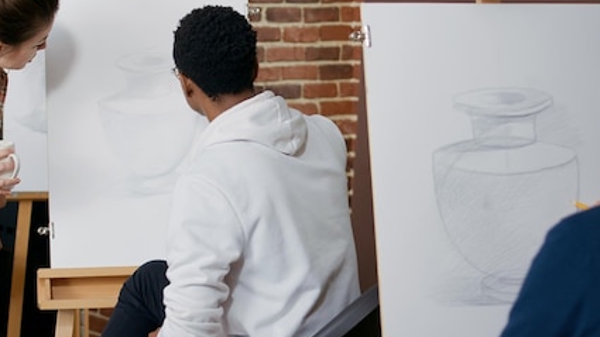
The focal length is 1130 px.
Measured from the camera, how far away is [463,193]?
2.15 metres

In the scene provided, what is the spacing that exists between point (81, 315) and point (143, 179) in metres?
1.18

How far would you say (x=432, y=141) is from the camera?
7.08 feet

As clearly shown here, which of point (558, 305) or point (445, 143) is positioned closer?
point (558, 305)

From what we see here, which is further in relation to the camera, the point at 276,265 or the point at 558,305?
the point at 276,265

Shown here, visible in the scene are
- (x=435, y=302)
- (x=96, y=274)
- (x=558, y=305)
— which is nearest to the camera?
(x=558, y=305)

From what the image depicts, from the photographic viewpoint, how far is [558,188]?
7.32 feet

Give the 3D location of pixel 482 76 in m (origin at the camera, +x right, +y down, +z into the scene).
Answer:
(0.36, -0.18, 2.23)

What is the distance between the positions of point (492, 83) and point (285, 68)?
7.71 ft

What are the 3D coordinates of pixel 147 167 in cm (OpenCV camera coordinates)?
(-39, 0, 283)

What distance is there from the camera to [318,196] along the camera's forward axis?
7.26 feet

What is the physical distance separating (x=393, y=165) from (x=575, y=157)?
0.39m

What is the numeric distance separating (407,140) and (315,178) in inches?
8.0

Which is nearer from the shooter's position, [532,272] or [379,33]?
[532,272]

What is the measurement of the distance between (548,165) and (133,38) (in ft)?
3.80

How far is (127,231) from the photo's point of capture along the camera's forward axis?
281 centimetres

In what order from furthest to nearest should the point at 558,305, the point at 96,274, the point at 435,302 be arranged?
the point at 96,274
the point at 435,302
the point at 558,305

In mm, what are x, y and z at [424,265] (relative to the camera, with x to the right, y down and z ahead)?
(231, 181, 2105)

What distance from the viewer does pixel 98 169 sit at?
281 centimetres

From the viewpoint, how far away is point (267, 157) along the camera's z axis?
2141 millimetres

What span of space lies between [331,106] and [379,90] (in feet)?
8.16

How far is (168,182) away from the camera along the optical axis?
2.84 metres

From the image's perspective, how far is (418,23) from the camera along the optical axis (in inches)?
87.5
